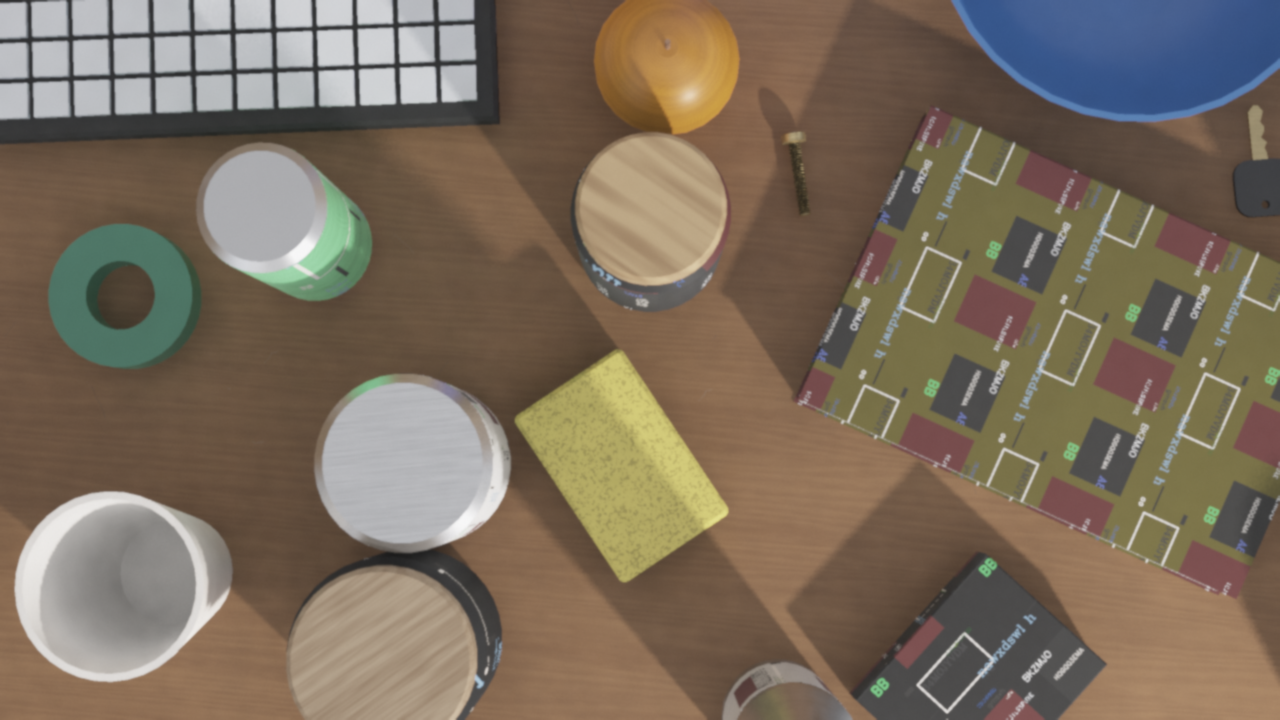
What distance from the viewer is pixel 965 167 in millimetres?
865

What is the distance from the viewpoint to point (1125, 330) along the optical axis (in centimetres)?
86.0

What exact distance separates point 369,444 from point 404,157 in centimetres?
17.6

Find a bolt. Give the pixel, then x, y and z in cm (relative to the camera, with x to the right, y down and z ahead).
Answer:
(798, 169), at (7.4, -8.9, 88.4)

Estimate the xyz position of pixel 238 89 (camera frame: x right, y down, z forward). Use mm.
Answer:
(-187, -126, 878)

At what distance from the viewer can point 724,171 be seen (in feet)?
2.929

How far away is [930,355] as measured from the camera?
860mm

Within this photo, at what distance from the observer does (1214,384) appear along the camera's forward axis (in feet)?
2.818

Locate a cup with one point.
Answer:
[118,584]

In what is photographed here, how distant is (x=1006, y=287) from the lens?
862 mm

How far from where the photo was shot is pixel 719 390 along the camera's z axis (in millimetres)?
887

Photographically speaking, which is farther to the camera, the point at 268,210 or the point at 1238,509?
the point at 1238,509

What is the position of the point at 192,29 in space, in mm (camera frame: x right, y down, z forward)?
(-210, -155, 883)

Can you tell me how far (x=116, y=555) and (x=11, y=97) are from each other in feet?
0.717

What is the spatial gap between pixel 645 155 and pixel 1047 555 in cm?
28.0

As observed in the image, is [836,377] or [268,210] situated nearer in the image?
[268,210]

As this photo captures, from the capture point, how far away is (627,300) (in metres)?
0.841

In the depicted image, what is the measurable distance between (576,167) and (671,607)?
0.695ft
